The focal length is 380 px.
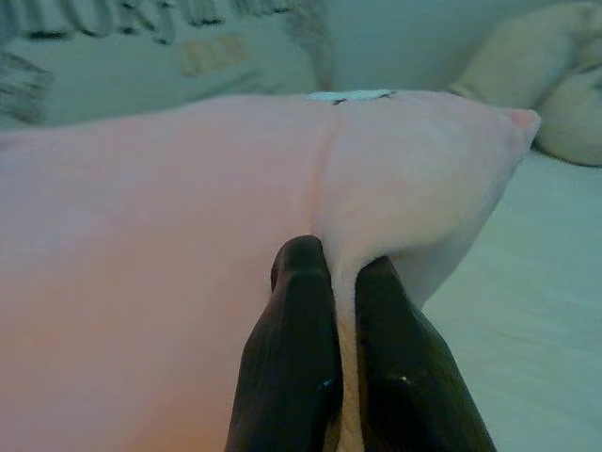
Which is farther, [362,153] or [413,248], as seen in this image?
[362,153]

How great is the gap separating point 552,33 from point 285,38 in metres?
0.60

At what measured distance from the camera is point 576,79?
2.779ft

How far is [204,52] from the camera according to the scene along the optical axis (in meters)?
0.52

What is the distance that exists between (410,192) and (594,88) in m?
1.02

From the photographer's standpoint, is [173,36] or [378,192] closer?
[378,192]

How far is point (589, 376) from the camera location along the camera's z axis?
406 millimetres

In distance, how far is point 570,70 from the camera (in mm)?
840

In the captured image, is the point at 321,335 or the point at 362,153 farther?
the point at 362,153

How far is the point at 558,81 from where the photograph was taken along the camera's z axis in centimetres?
84.8

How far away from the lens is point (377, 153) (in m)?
0.12

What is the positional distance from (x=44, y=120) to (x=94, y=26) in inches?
4.46

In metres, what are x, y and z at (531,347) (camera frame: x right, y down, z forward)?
(0.266, 0.145, 0.433)

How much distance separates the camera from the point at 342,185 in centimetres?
11.2

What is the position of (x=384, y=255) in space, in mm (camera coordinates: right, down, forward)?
(18, 7, 80)

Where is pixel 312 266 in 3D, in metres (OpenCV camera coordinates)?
(0.003, 0.009, 0.075)

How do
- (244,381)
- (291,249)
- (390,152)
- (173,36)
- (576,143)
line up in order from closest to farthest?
(244,381) < (291,249) < (390,152) < (173,36) < (576,143)

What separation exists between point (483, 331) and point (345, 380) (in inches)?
17.78

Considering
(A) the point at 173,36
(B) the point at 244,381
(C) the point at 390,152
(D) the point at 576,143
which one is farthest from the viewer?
(D) the point at 576,143

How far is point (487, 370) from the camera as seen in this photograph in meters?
0.40

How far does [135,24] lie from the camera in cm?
41.4

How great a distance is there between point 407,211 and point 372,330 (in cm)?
4.1

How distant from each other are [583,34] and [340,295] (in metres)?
1.05
